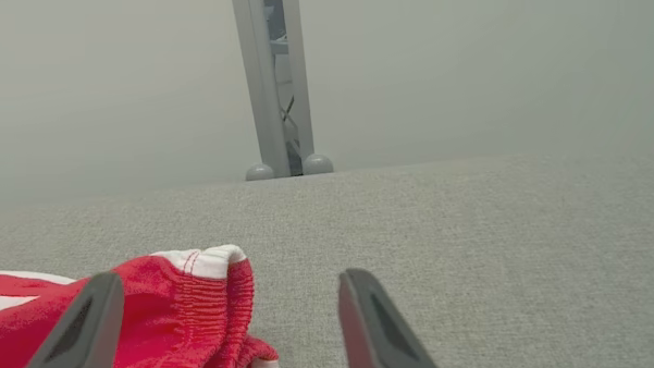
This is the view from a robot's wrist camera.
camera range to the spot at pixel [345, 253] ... 0.301 m.
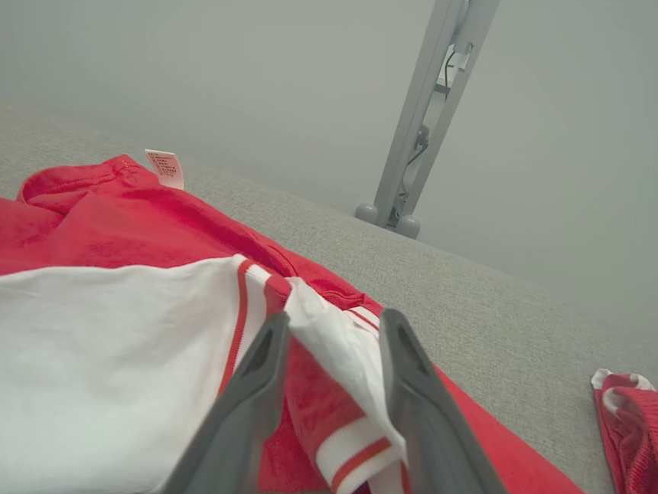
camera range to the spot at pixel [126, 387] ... 0.133 m.
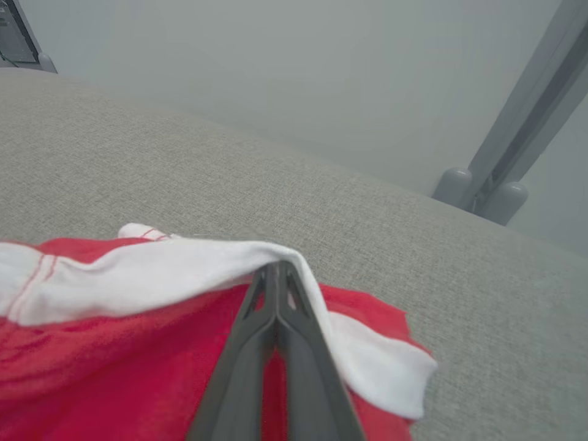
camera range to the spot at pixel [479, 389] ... 0.118 m.
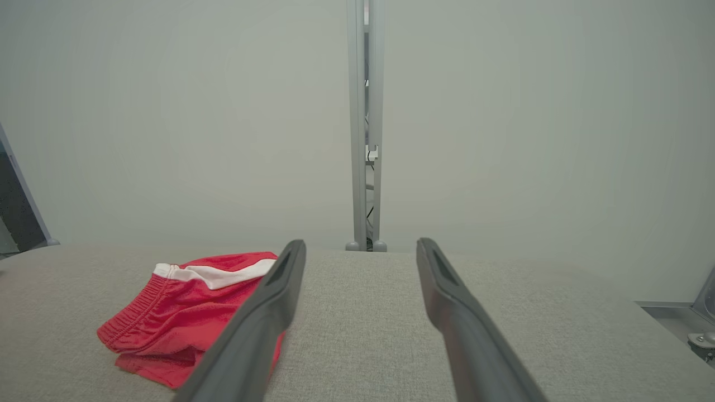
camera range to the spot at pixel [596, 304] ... 0.326 m.
